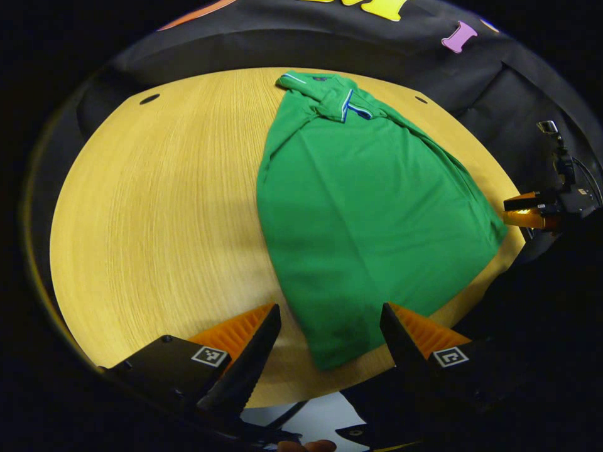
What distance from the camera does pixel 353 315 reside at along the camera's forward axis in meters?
0.147

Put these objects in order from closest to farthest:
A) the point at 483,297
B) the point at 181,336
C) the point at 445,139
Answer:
the point at 181,336 < the point at 483,297 < the point at 445,139

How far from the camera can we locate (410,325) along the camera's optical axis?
96 millimetres

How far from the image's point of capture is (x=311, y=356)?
0.130 metres

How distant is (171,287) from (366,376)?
19.0cm

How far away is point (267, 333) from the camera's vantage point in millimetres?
109

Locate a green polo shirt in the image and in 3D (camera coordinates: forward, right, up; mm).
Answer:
(366, 207), at (197, 66, 22)

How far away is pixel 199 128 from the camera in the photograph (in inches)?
9.19

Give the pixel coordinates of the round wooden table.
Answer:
(152, 213)

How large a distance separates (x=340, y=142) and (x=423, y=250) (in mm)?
183

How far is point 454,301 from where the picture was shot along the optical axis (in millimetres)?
162

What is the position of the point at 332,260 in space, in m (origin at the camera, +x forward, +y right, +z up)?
(0.167, 0.026, -0.034)

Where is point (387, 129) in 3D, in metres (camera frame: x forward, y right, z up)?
(0.279, 0.136, 0.187)

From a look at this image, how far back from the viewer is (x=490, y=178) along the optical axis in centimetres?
31.5

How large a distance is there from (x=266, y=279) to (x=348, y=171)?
156 millimetres

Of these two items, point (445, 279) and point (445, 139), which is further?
point (445, 139)

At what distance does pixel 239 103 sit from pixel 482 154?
65.2 cm

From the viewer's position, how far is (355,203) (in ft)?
0.648

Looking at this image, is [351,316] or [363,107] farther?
[363,107]
